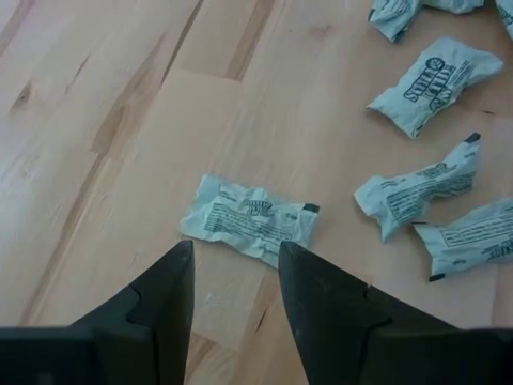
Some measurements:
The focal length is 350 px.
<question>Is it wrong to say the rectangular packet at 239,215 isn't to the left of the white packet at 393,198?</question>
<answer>Yes</answer>
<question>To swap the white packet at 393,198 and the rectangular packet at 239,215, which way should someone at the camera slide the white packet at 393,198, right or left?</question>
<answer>Left</answer>
